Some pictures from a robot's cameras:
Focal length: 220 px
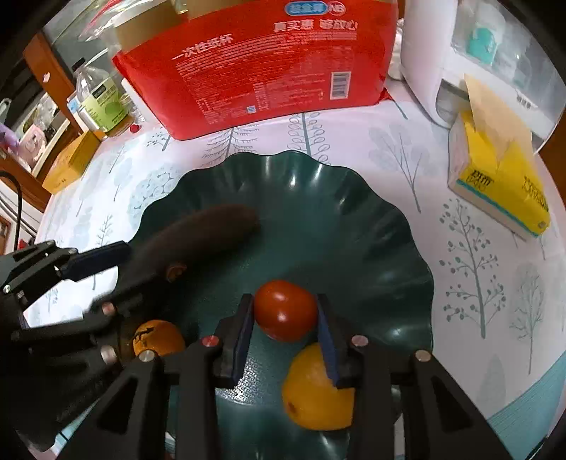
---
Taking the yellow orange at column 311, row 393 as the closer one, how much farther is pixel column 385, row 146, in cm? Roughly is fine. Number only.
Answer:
11
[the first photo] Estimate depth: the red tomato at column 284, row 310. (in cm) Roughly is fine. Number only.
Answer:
11
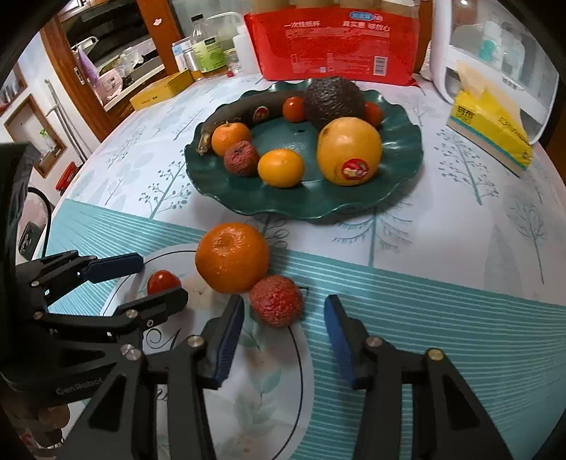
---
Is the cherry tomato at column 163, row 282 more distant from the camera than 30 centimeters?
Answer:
no
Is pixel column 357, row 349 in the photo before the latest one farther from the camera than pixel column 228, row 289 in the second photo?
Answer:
no
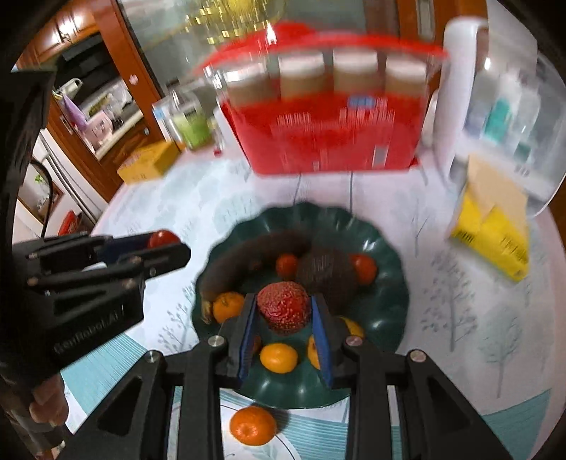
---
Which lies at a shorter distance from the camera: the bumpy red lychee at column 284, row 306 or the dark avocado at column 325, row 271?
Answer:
bumpy red lychee
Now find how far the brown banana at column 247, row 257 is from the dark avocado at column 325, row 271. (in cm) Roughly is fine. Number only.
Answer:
10
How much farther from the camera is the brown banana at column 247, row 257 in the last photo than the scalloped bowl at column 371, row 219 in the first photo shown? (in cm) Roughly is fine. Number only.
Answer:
10
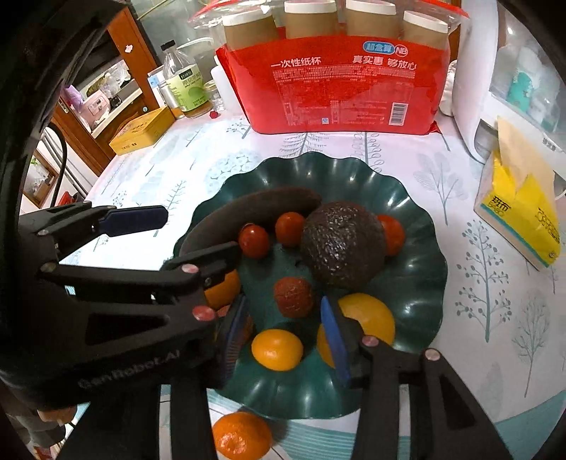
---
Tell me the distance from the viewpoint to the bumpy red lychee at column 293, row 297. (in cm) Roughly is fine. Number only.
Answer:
14
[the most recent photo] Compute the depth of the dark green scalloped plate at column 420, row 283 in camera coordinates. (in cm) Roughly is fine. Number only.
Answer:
14
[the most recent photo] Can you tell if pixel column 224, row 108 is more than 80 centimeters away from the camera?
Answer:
no
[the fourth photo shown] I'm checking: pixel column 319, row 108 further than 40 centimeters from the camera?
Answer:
no
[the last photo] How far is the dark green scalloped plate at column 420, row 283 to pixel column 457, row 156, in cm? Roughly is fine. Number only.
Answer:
22
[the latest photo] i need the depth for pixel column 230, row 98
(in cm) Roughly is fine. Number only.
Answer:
32
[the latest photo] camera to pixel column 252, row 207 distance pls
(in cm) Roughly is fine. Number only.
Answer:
19
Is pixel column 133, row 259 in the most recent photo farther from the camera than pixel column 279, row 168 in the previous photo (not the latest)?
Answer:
no
